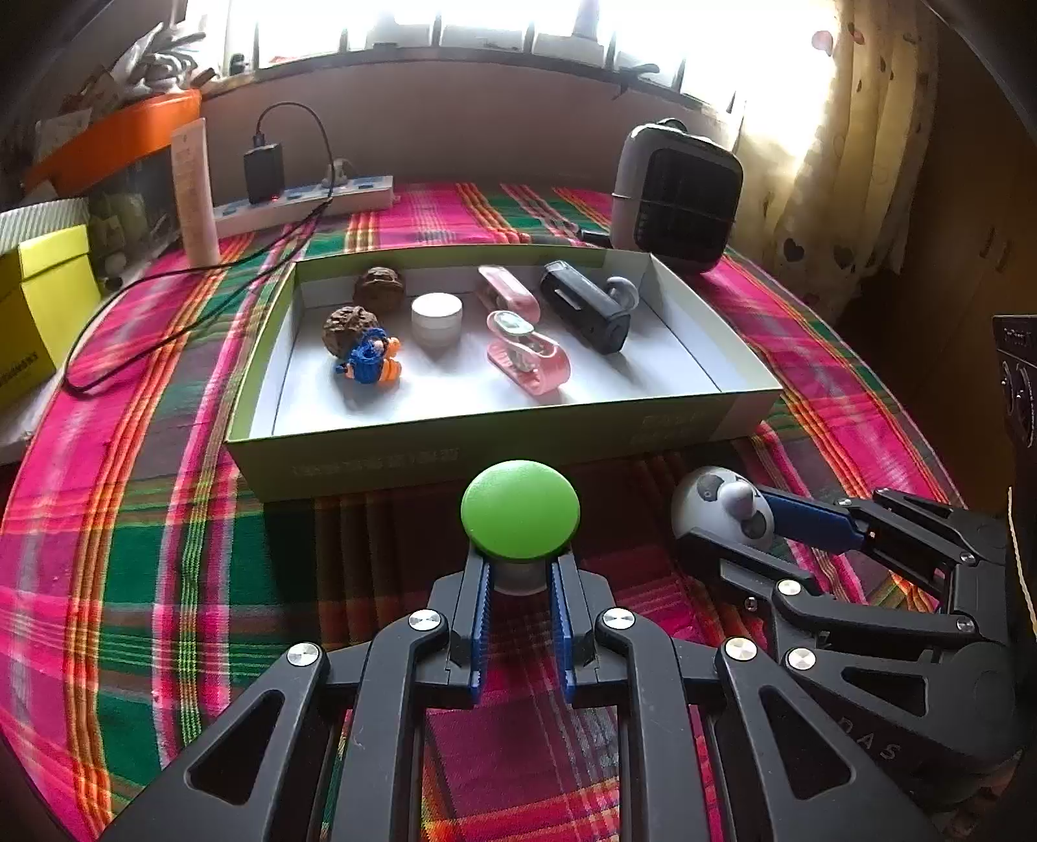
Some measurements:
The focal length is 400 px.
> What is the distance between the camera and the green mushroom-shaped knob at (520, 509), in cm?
Estimated at 11 cm.
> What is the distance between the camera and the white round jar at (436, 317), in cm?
Estimated at 19 cm.
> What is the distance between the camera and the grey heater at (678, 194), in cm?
Estimated at 27 cm.
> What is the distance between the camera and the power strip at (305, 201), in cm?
Estimated at 33 cm.
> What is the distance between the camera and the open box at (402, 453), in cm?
Estimated at 13 cm.
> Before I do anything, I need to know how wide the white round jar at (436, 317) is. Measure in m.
Something like 0.03 m.
